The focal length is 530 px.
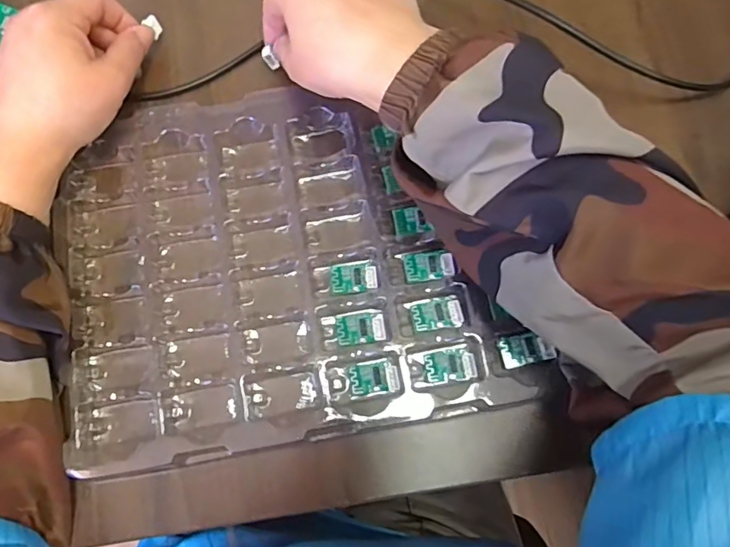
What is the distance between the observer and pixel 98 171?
32.5cm

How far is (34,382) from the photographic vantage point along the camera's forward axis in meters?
0.26

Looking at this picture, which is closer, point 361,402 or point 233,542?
point 361,402

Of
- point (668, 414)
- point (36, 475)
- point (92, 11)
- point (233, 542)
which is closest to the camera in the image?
point (668, 414)

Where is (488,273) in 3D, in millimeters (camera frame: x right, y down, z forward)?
(62, 0, 275)

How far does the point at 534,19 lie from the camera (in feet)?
1.21

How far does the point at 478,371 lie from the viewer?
0.975ft

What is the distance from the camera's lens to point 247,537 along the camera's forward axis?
382 millimetres

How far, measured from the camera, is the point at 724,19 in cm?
37.0

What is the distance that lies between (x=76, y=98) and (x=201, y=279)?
120 millimetres

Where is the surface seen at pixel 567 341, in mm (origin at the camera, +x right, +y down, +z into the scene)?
(94, 32, 255)

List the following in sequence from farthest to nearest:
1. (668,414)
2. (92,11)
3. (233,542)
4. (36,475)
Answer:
1. (233,542)
2. (92,11)
3. (36,475)
4. (668,414)

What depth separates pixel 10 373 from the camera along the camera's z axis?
24.9 cm

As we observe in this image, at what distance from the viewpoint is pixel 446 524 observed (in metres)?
0.47

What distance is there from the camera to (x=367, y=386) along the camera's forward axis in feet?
0.98

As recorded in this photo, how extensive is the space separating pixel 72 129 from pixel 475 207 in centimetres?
22.2

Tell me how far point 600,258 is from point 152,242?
0.787ft

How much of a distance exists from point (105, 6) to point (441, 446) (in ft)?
1.27

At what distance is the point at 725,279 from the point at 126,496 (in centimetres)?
30.2

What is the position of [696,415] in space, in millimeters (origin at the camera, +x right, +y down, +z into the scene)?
(122, 53, 206)

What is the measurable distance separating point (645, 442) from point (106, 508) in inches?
10.50

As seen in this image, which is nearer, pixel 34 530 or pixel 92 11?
pixel 34 530

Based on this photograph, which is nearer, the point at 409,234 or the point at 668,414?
the point at 668,414
